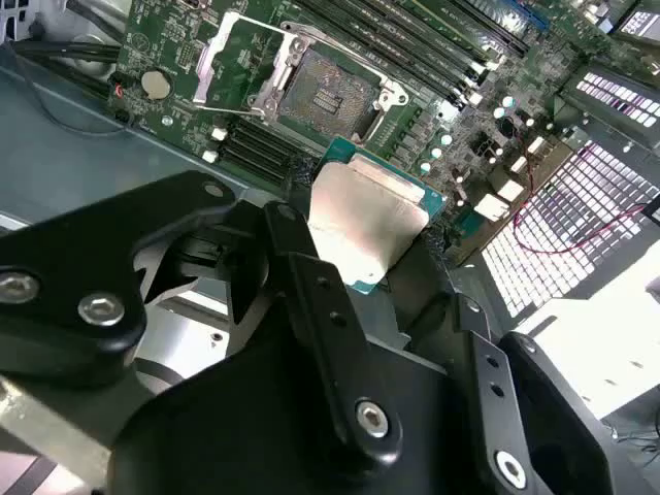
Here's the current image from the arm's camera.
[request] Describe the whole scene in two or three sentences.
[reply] A black gripper is holding a silvery processor with a blue-green edge in front of a green motherboard. A socket with an opened metal frame sits just beyond it, with long black slots on both sides. A perforated metal panel and a thin red wire are on the right.
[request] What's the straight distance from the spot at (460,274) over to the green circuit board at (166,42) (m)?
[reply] The direct distance between the spot at (460,274) and the green circuit board at (166,42) works out to 0.273 metres.
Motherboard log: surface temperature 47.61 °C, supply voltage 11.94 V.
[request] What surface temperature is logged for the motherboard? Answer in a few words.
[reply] 47.61 °C
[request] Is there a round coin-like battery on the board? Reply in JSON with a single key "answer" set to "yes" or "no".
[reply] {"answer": "yes"}
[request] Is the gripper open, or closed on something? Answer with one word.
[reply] Closed
